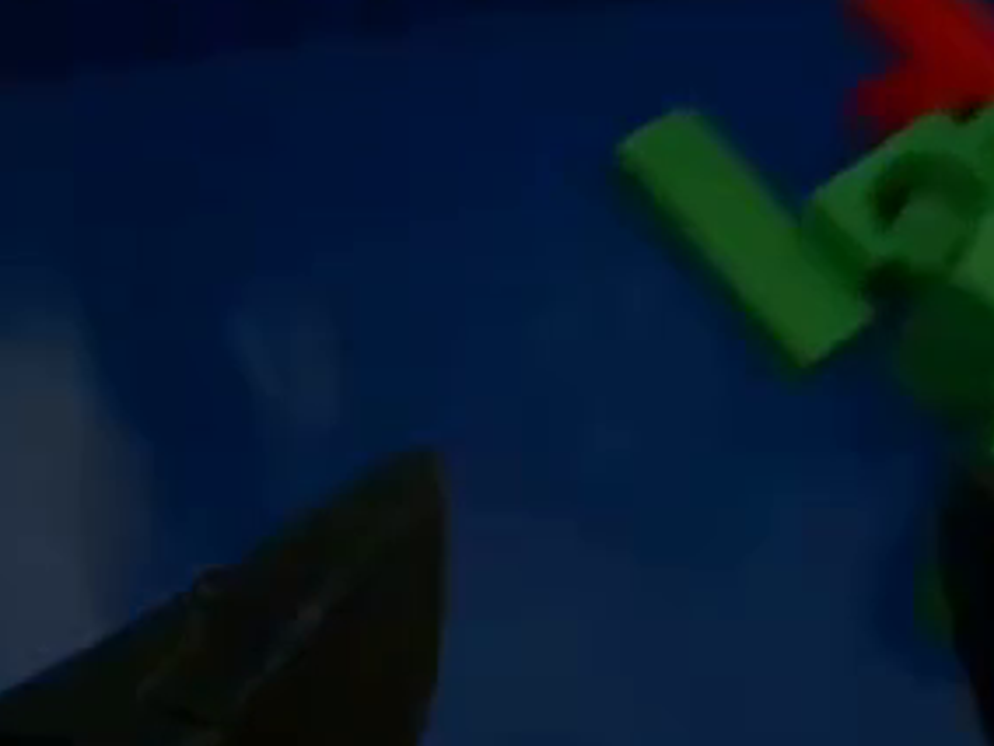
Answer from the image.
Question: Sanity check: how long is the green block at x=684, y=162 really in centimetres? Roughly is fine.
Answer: 9

